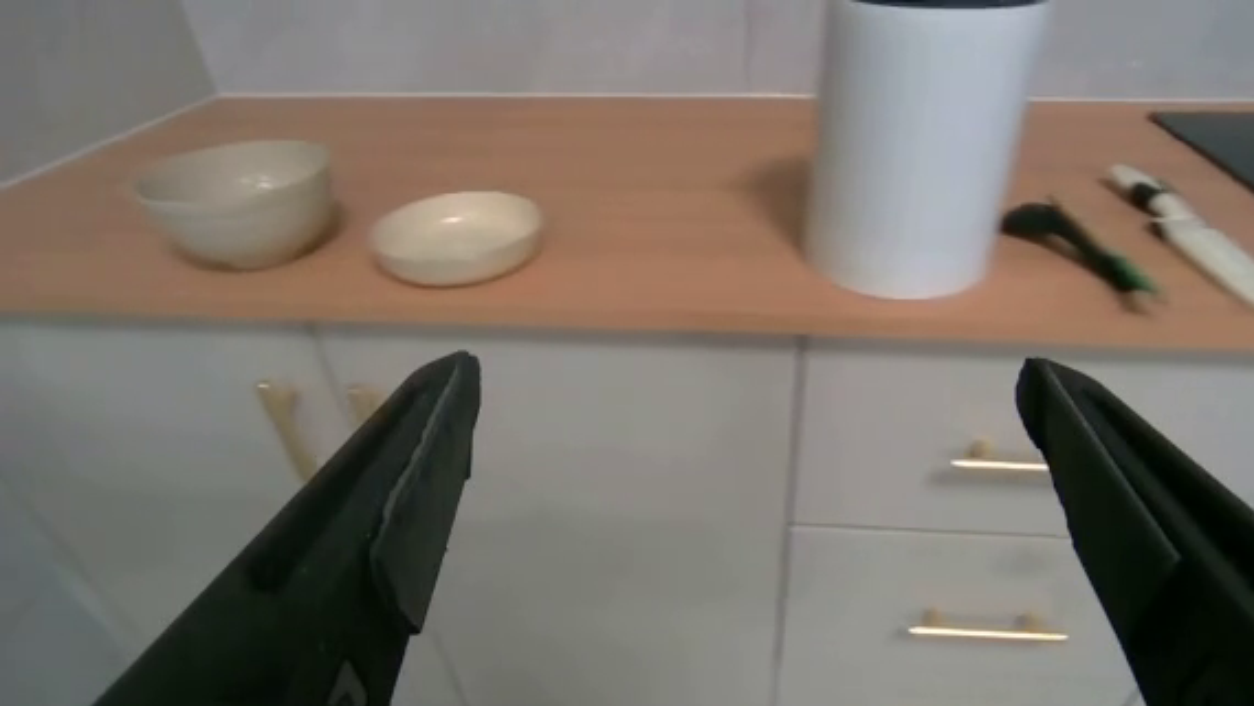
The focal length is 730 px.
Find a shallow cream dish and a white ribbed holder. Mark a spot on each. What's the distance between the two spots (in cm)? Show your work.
Shallow cream dish: pixel (458, 234), depth ≈ 59.6 cm
White ribbed holder: pixel (920, 135), depth ≈ 45.1 cm
Offset across the image ≈ 33.8 cm
Depth offset = 59.6 - 45.1 = 14.5 cm
Distance = sqrt(offset across the image^2 + depth offset^2) = sqrt(33.8^2 + 14.5^2) = 36.8 cm
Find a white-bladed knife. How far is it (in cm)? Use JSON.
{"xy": [1200, 234], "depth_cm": 58.7}
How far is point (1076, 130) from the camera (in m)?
0.837
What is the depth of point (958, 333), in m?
0.507
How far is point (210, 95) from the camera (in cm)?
97.2
